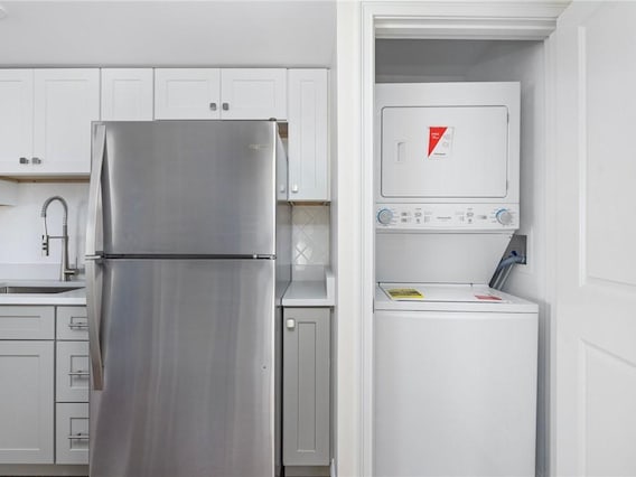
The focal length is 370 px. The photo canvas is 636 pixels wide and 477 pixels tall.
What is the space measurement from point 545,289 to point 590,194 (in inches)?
21.0

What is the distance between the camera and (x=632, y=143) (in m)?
0.97

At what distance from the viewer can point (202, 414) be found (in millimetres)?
1561

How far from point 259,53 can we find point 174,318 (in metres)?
1.44

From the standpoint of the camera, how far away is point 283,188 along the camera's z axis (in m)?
1.98

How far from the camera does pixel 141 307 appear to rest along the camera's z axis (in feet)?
5.11

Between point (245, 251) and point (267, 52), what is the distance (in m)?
1.15

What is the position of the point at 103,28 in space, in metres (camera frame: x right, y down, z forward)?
(-1.02, -1.00, 1.79)

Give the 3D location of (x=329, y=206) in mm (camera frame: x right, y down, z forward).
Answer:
(78, -208, 2423)

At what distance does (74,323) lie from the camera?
1841 mm

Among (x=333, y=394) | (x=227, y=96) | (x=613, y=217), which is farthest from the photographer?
(x=227, y=96)

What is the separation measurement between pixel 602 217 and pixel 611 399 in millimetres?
515

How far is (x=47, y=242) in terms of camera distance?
2361mm

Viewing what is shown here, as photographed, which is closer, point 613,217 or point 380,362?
point 613,217

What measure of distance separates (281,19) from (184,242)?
1101 millimetres

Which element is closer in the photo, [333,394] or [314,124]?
[333,394]

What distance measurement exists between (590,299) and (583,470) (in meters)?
0.55

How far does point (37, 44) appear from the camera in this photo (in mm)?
1940

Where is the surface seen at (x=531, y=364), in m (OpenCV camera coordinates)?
(0.84, 0.50, 1.46)

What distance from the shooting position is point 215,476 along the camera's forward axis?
1568 mm

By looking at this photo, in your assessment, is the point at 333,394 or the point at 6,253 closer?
the point at 333,394

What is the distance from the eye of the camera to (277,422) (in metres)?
1.65

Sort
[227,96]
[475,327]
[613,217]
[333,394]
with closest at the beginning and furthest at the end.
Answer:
[613,217] → [475,327] → [333,394] → [227,96]
